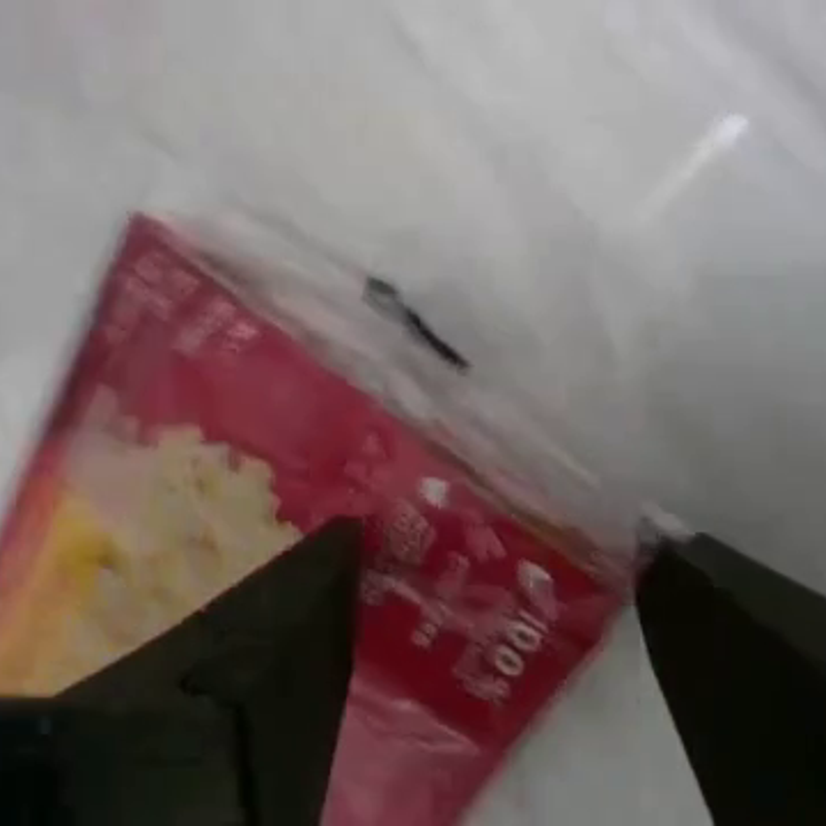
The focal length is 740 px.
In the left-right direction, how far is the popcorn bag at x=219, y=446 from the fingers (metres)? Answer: Left: 0.042 m.
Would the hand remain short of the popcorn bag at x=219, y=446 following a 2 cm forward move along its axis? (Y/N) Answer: N.
